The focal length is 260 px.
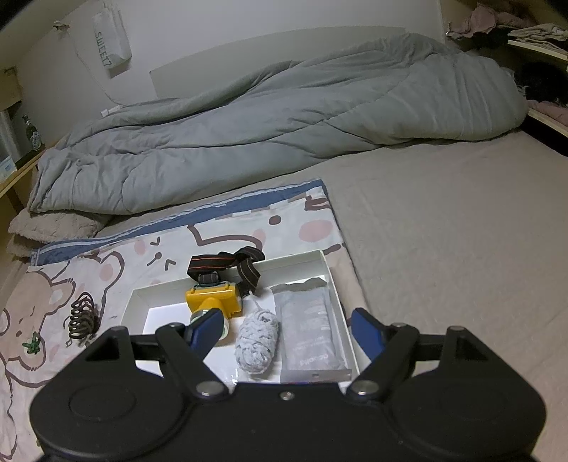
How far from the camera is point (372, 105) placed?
640 millimetres

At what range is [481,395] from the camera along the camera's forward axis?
43 millimetres

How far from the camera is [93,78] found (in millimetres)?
825

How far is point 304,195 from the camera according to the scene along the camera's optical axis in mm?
527

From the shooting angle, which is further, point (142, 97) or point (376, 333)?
point (142, 97)

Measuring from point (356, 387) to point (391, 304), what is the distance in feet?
1.068

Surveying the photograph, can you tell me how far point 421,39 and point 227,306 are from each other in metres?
1.203

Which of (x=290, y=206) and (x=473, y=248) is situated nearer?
(x=473, y=248)

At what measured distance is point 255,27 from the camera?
0.836m

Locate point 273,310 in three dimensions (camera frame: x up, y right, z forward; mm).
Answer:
(-92, -23, 372)

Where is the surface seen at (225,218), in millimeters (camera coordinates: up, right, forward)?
(59, -134, 542)

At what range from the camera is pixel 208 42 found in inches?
33.61

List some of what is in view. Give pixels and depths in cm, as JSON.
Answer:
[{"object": "bed", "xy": [462, 249], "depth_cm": 38.4}, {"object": "printed mat", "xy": [227, 235], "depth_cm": 51.2}, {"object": "grey duvet", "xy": [284, 121], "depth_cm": 65.3}]

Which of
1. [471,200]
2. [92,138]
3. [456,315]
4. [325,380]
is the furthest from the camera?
[92,138]

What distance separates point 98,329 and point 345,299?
0.462m

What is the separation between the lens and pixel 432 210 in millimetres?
472

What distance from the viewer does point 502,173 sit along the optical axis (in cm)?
50.4

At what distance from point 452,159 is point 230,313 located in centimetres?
66.6
